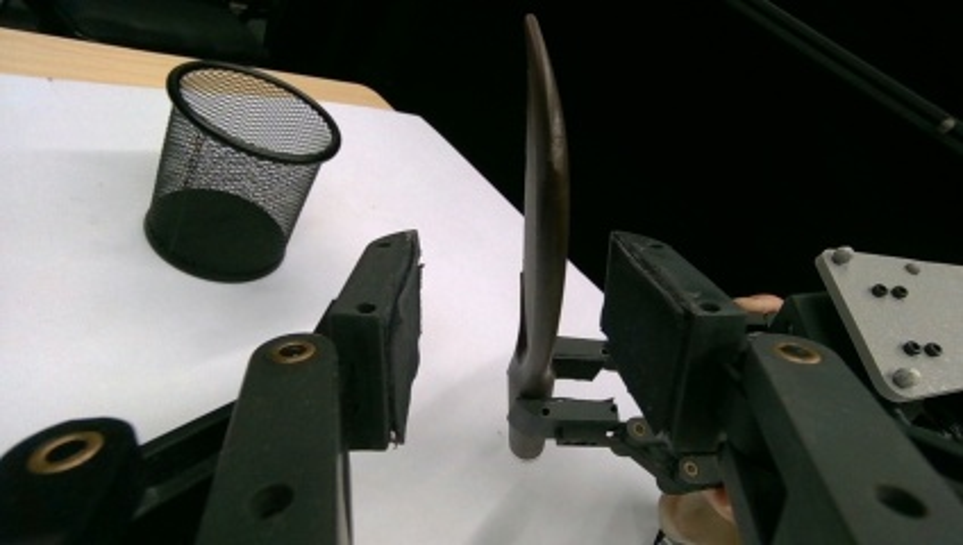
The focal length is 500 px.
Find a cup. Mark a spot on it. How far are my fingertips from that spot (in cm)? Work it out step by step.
Where the fingertips would meet: pixel (525, 281), depth ≈ 11.2 cm
Cup: pixel (225, 200), depth ≈ 26.3 cm
Ahead = object depth − fingertip depth = 26.3 − 11.2 = 15.1 cm
Right of the fingertips ≈ -14.7 cm
Down from the fingertips ≈ -4.1 cm
Distance = √(ahead² + right² + down²) = √(15.1² + (-14.7)² + (-4.1)²) = 21.5 cm
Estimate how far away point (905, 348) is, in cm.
15.2
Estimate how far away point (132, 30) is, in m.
0.865
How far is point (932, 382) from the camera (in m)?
0.147
